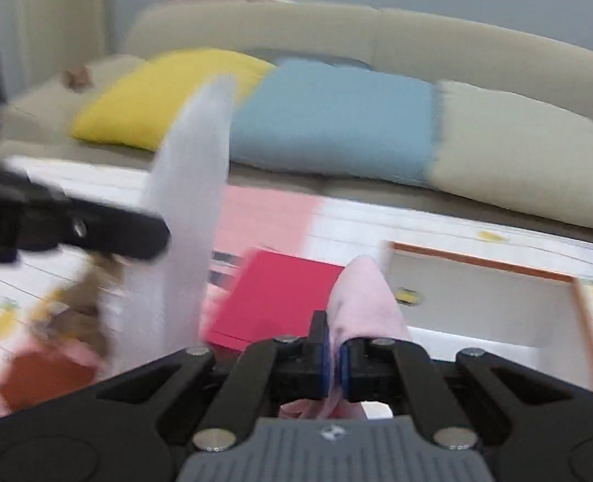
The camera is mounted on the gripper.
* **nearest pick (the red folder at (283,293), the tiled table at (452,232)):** red folder
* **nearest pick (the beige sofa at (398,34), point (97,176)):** point (97,176)
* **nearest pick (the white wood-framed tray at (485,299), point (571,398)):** point (571,398)
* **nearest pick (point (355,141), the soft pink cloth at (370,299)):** soft pink cloth at (370,299)
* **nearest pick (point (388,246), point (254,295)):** point (254,295)
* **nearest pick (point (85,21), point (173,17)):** point (173,17)
